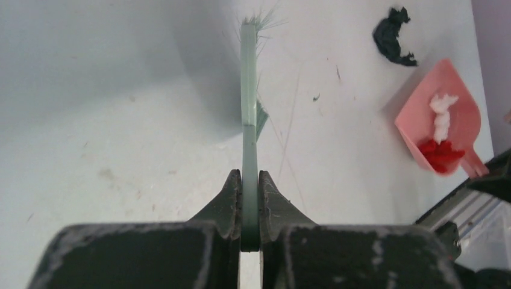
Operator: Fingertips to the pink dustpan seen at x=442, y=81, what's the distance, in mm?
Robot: approx. 389mm
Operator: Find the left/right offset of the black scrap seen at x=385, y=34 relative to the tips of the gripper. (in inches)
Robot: right 7.0in
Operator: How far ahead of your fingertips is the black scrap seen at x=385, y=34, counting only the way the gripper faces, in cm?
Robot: approx. 25.6cm
